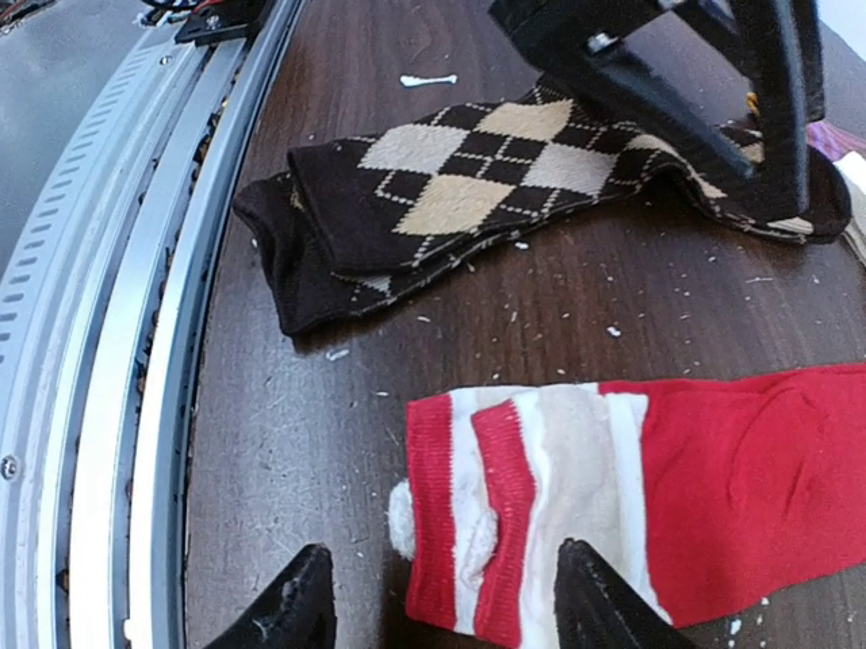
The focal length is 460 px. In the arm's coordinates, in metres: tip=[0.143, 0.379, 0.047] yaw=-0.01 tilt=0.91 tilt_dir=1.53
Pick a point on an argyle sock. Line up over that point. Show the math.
Argyle sock: at (368, 217)
Going straight down, the gripper lands at: (443, 565)
Offset right in the image: about -0.027 m
Offset up in the image: about 0.125 m
Image right, in the arm's axes = (cos(yaw), sin(yaw)) = (cos(-0.01), sin(-0.01)) = (1.000, -0.010)
Image up, in the arm's axes = (-sin(yaw), cos(yaw)) = (0.010, 1.000)
Move = offset right * image right + offset up * image up = -0.027 * (1.000, -0.010) + 0.125 * (0.010, 1.000) = (-0.026, 0.125) m
Target = tip + move = (0.143, 0.379) + (-0.026, 0.125) = (0.117, 0.504) m
Length of the move = sqrt((-0.026)^2 + 0.125^2) = 0.128 m
Lined up already (within 0.02 m)? 0.128 >= 0.02, so no
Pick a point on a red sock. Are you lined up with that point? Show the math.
Red sock: at (755, 460)
Going straight down, the gripper lands at: (443, 565)
Offset right in the image: about 0.112 m
Offset up in the image: about 0.022 m
Image right, in the arm's axes = (cos(yaw), sin(yaw)) = (cos(-0.01), sin(-0.01)) = (1.000, -0.010)
Image up, in the arm's axes = (-sin(yaw), cos(yaw)) = (0.010, 1.000)
Move = offset right * image right + offset up * image up = 0.112 * (1.000, -0.010) + 0.022 * (0.010, 1.000) = (0.112, 0.021) m
Target = tip + move = (0.143, 0.379) + (0.112, 0.021) = (0.255, 0.400) m
Length of the move = sqrt(0.112^2 + 0.021^2) = 0.114 m
Lined up (within 0.02 m)? 0.114 >= 0.02, so no
